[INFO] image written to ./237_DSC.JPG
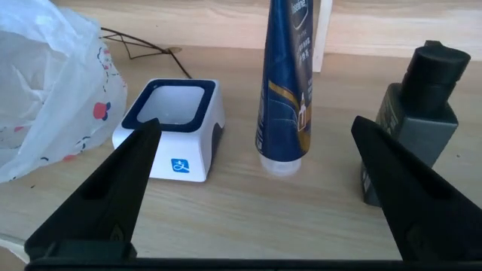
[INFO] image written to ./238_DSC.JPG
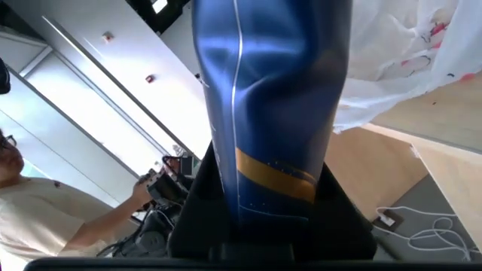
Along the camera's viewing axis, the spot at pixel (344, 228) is 7 cm out.
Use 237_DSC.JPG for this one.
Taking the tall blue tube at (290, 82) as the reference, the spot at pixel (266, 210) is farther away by 5 cm.
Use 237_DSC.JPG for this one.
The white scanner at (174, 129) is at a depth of 23 cm.
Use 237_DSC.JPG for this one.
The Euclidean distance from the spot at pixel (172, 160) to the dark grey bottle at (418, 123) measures 20 cm.
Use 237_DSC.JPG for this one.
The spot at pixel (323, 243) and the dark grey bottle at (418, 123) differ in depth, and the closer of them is the dark grey bottle at (418, 123).
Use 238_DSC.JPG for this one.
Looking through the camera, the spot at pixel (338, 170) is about 122 cm away.
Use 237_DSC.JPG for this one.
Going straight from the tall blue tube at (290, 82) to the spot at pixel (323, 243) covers 14 cm.
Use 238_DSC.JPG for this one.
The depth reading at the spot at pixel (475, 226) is 34 cm.
